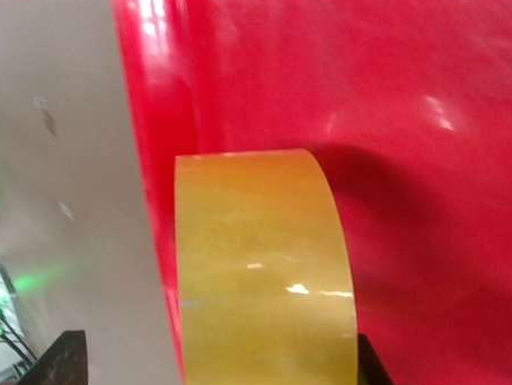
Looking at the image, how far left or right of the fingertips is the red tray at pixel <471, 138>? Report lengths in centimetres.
Roughly 8.3 centimetres to the right for the red tray at pixel <471, 138>.

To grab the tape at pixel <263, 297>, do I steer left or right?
I'm going with right.

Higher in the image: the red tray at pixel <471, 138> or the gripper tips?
The red tray at pixel <471, 138> is higher in the image.

